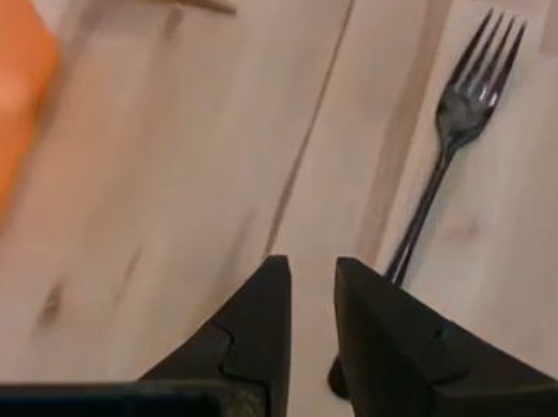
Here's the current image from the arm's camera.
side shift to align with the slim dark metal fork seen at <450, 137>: 2.8 in to the right
